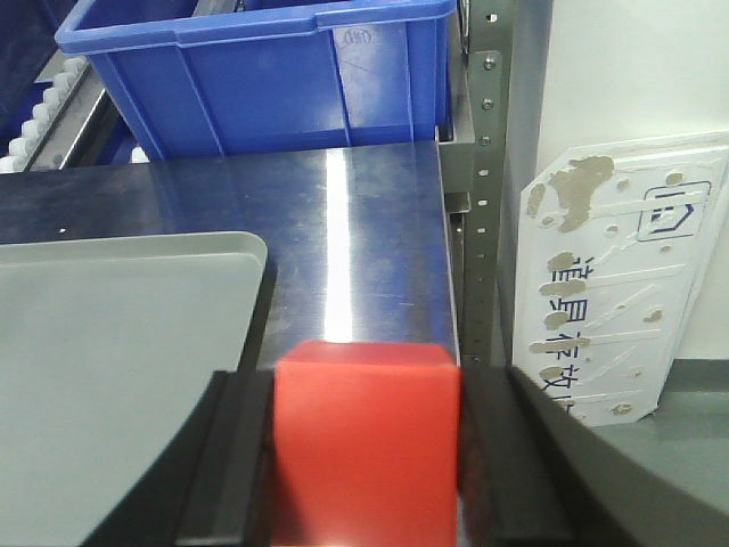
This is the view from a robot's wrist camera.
Range to the point at <207, 268>? Answer in centimeters. Tell me briefly.
About 46.0 cm.

does the point at <605, 101> sit further than 200 cm away from the lens
(yes/no)
no

Q: distance between the point at <605, 101> and the point at <385, 372>? Answer in centimeters. Answer in a sentence.
I get 80.3 cm.

If you stretched a string from the point at <595, 150> straight to the point at <207, 268>, how long would it be? Answer in centimeters. Tell me briefly.
Best guess: 58.6 cm.

Which lies at a shorter distance from the camera: the point at <18, 255> or the point at <299, 337>? Answer in a sentence.
The point at <299, 337> is in front.

Which is at a greater distance from the camera, the point at <66, 418> or the point at <385, 372>? Answer in a sentence.
The point at <66, 418> is farther.

Report the point-to-point distance between the point at <66, 418> and the point at <299, 337>. Answer in centimeters. Tell me briefly.
Around 15.6 cm.

Depth reading at the point at <595, 150>? Answer in centimeters. Tell me briefly.
80.1 cm from the camera.

